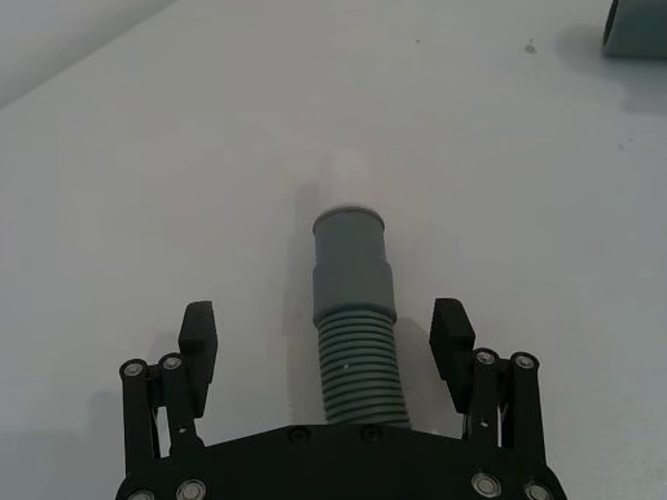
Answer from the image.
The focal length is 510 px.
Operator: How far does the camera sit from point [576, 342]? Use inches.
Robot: Roughly 6.4 in.
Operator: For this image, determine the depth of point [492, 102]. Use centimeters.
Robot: It's 21.4 cm away.
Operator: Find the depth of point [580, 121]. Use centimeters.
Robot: 21.1 cm or so.
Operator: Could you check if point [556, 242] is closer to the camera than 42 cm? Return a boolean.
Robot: true
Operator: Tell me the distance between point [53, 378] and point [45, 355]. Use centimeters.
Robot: Roughly 0.9 cm in a straight line.
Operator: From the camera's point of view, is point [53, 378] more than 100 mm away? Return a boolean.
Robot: true
